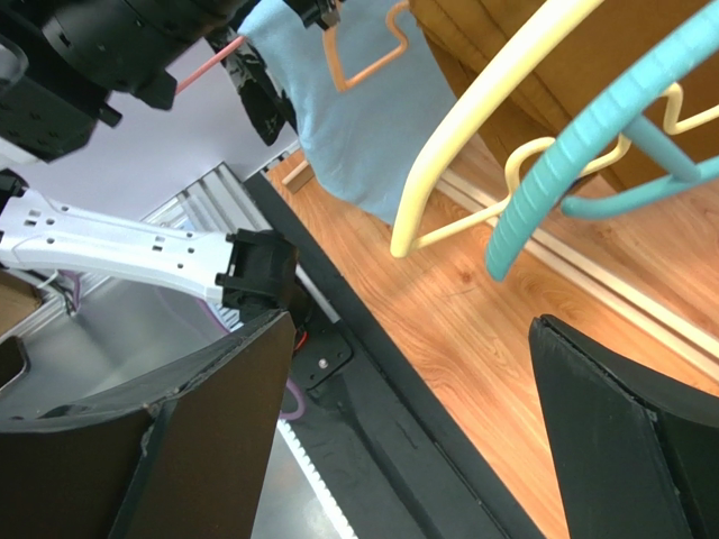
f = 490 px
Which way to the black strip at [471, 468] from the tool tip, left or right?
right
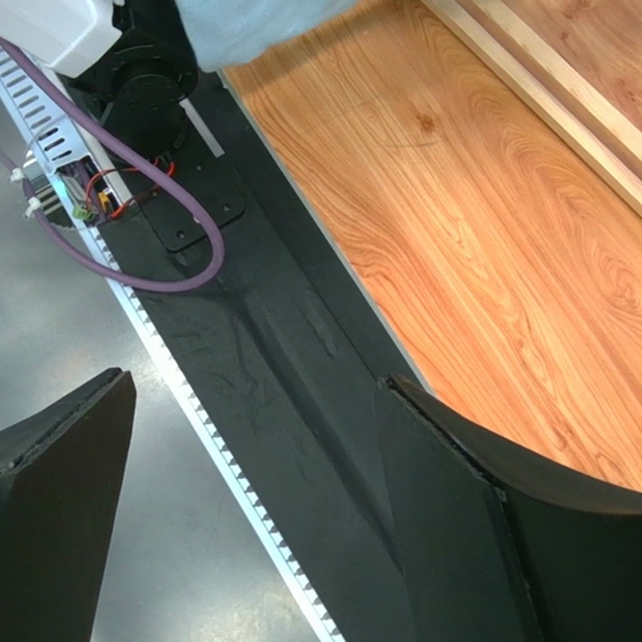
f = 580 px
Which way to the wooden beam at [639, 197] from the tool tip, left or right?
right
